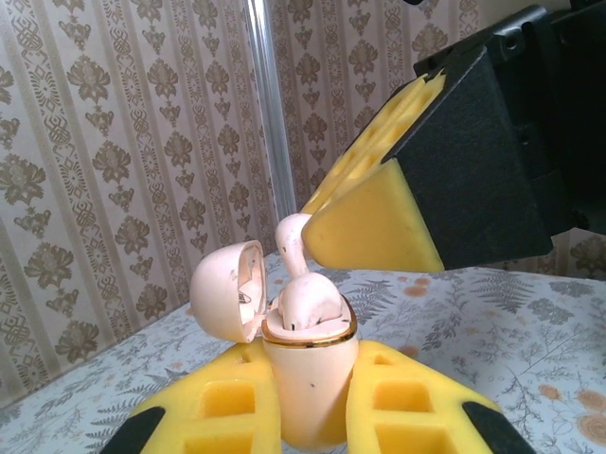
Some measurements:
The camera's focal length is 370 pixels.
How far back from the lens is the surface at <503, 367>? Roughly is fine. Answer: ~45 centimetres
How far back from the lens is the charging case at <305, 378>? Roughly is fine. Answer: ~7 centimetres
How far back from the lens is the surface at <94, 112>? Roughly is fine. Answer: ~61 centimetres
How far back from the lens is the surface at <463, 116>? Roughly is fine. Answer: ~9 centimetres
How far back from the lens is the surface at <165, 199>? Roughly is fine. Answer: ~73 centimetres
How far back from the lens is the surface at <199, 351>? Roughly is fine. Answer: ~57 centimetres
